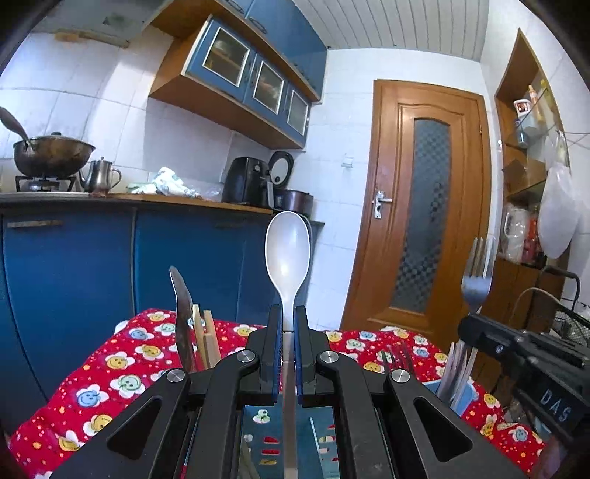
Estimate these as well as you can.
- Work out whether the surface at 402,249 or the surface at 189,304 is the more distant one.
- the surface at 402,249
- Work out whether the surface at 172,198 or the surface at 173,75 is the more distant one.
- the surface at 173,75
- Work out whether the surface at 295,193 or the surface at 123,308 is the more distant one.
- the surface at 295,193
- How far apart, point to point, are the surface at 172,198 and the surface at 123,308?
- 33.2 cm
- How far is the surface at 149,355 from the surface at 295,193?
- 125.5 cm
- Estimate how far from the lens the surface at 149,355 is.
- 23.8 cm
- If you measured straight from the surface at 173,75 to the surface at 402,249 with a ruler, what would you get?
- 153.4 cm
